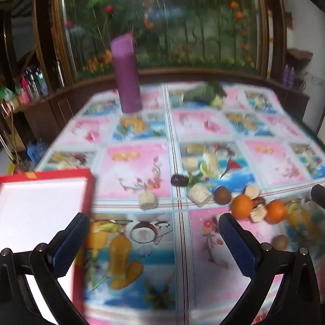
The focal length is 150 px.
From where the camera sits, does the dark date near (179, 180) lie nearer than the purple cylinder near (126, 74)? Yep
How far does the point at (170, 186) lie from the point of view of this shot? 22.2 centimetres
I wonder if the point at (251, 92) is further away from the camera than the tablecloth near (136, 170). Yep
